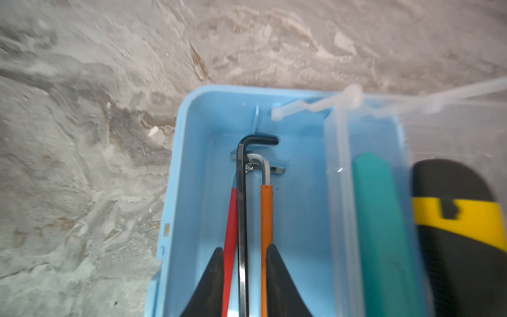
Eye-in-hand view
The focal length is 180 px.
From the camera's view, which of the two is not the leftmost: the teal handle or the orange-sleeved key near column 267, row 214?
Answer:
The teal handle
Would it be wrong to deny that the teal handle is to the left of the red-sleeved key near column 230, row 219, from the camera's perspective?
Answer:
No
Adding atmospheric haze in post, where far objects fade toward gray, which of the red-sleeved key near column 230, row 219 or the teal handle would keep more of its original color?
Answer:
The teal handle
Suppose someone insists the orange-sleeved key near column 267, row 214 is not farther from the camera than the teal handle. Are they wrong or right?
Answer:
Wrong
